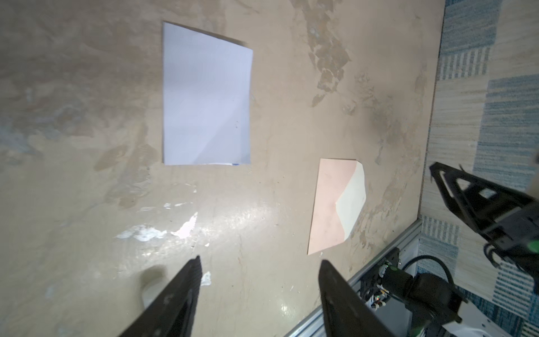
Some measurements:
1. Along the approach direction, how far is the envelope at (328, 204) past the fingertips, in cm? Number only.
21.2
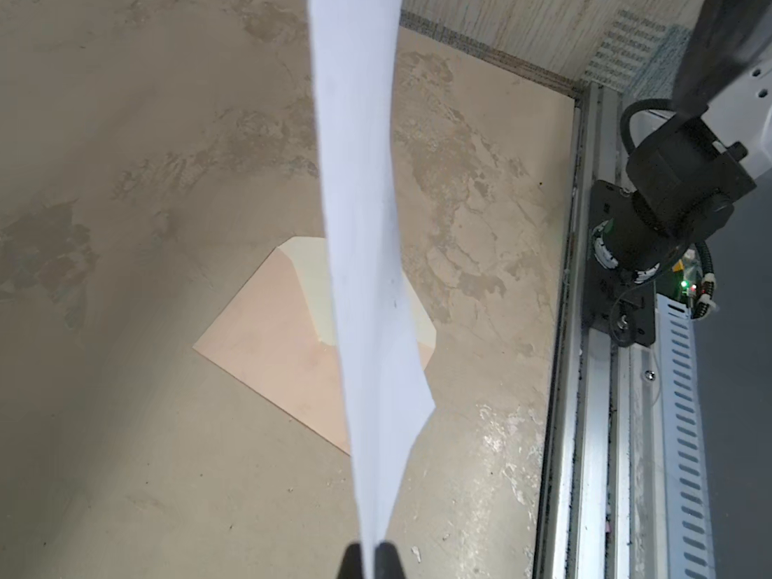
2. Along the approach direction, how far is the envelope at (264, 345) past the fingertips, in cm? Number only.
25.6
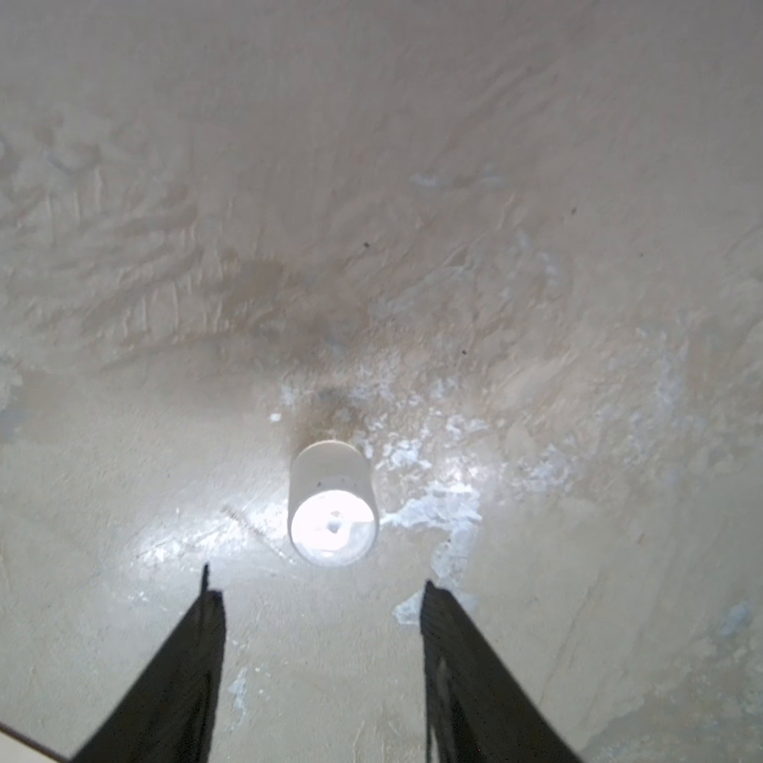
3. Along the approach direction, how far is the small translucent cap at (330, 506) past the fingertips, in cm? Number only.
2.4
